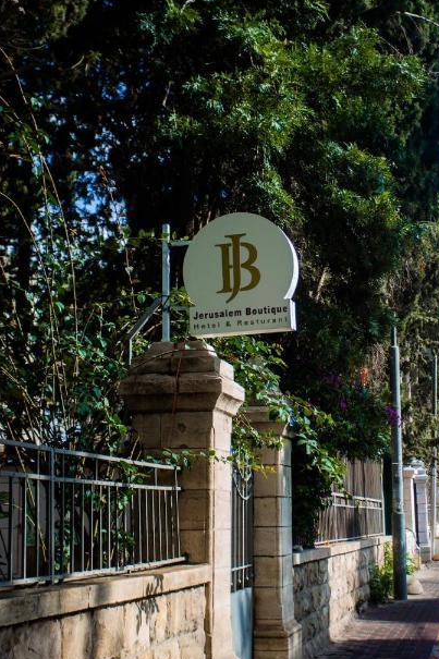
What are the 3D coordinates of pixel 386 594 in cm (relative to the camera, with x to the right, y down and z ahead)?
(306, 485, 1722)

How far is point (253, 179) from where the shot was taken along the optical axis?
35.8ft

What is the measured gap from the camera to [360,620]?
14507 mm

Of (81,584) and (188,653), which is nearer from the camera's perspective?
(81,584)

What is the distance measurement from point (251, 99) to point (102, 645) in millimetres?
6994

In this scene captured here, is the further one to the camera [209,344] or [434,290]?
[434,290]

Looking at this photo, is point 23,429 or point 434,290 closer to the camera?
point 23,429

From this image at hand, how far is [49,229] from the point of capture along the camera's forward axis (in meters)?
7.03

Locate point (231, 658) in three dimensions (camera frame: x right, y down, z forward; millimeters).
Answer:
(96, 2523, 7289)

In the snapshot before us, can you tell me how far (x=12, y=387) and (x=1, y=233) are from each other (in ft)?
15.9

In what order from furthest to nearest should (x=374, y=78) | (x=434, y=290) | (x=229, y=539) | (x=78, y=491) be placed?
1. (x=434, y=290)
2. (x=374, y=78)
3. (x=229, y=539)
4. (x=78, y=491)

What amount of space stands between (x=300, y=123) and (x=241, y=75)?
901 millimetres

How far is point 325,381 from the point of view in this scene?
40.5 ft

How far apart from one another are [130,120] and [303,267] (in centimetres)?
302

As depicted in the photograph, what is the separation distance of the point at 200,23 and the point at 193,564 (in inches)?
267

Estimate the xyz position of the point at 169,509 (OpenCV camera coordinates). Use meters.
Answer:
(-0.36, 1.29, 6.80)

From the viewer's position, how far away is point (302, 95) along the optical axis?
10976mm

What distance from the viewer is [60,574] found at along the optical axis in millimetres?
4982

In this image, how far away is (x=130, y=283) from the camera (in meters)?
8.94

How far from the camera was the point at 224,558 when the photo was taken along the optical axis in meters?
7.36

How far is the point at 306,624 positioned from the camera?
34.6 feet

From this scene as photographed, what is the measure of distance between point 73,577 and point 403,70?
8.59m

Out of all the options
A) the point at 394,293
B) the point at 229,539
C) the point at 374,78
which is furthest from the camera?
the point at 394,293
